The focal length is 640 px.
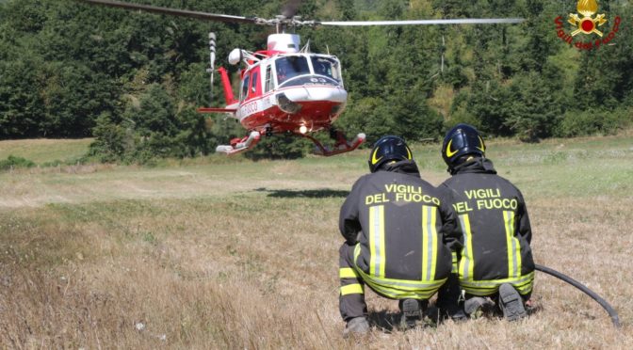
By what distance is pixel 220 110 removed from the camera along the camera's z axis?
22656mm

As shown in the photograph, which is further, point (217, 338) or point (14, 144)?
point (14, 144)

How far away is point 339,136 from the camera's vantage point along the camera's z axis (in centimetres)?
1994

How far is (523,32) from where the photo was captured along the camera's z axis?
7606 centimetres

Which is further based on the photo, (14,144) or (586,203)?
(14,144)

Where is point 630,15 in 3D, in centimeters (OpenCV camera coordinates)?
(3308, -1681, 6712)

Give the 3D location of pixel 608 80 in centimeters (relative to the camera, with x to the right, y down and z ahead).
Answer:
(2910, -942, 6344)

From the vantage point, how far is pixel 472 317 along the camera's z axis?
16.5 feet

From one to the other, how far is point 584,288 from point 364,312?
72.9 inches

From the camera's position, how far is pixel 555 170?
1029 inches

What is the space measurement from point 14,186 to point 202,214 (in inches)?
501

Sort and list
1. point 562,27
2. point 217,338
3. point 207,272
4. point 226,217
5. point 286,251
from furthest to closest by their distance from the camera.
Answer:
point 562,27, point 226,217, point 286,251, point 207,272, point 217,338

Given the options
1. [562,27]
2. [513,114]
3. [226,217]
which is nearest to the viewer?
[226,217]

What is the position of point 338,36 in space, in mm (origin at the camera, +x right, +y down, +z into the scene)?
(2710, -17012, 78062)

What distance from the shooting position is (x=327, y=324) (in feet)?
16.8

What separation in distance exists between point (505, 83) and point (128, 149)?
39.4 metres

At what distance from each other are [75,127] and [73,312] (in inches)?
2778

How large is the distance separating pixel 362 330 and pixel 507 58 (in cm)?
7113

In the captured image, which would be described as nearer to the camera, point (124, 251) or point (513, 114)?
point (124, 251)

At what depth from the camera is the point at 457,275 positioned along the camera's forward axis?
5.31 m

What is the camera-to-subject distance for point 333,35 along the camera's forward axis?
7844 cm

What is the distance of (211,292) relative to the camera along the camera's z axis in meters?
5.80

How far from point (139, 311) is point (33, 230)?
6.69m
